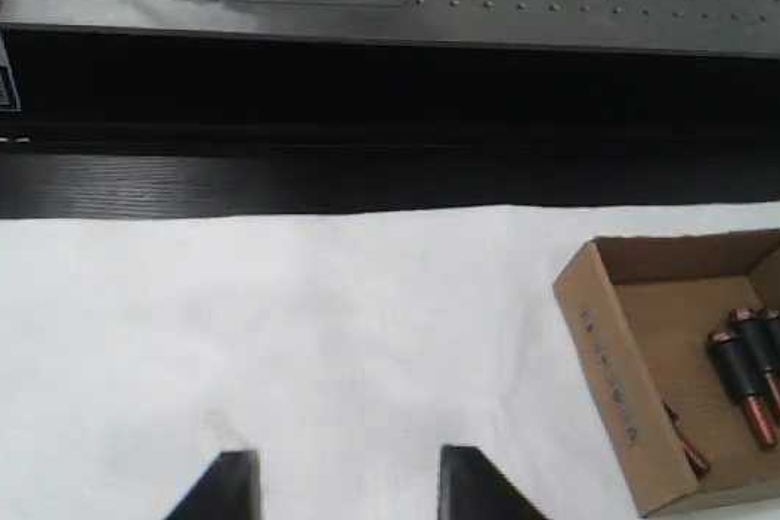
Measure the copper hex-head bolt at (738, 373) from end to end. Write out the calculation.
True size ≈ 7.3 cm
Edges: (718, 331), (773, 447)
Apparent size = √((773 − 718)² + (447 − 331)²) = 128 px
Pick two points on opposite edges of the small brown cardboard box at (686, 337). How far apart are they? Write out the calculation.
True size ≈ 16.3 cm
Edges: (682, 237), (695, 508)
Apparent size = √((695 − 682)² + (508 − 237)²) = 271 px
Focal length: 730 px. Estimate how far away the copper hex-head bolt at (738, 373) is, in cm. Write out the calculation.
Distance = focal length × true size / apparent size = 730 × 7.3 / 128 = 41.6 cm
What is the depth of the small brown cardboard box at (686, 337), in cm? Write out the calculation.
Distance = focal length × true size / apparent size = 730 × 16.3 / 271 = 43.9 cm
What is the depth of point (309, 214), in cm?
47.1
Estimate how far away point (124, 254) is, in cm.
43.1
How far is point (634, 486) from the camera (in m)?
0.396
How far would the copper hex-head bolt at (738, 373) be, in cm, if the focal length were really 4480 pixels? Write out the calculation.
Distance = focal length × true size / apparent size = 4480 × 7.3 / 128 = 255.5 cm
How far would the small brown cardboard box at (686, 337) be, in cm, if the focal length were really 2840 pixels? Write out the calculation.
Distance = focal length × true size / apparent size = 2840 × 16.3 / 271 = 170.8 cm
